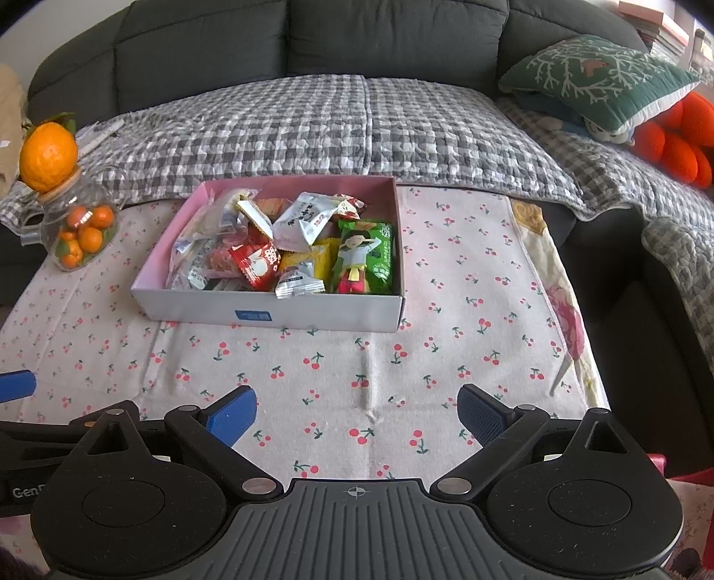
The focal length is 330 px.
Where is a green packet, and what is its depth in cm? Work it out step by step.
Position in the image: (363, 267)
Edge pixels: (338, 256), (391, 257)
Size in pixels = √((391 − 338)² + (257 − 256)²) = 53 px
True size ≈ 4.6 cm
Depth = focal length × true size ÷ size in pixels = 330 × 4.6 ÷ 53 = 28.6 cm
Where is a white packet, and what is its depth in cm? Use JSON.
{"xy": [296, 230], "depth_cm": 31.4}
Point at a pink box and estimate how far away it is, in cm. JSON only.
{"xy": [249, 308], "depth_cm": 26.7}
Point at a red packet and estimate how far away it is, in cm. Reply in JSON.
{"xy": [259, 263], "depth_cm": 27.8}
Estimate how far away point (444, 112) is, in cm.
50.3
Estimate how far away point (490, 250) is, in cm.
35.2
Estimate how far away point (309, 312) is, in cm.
26.9
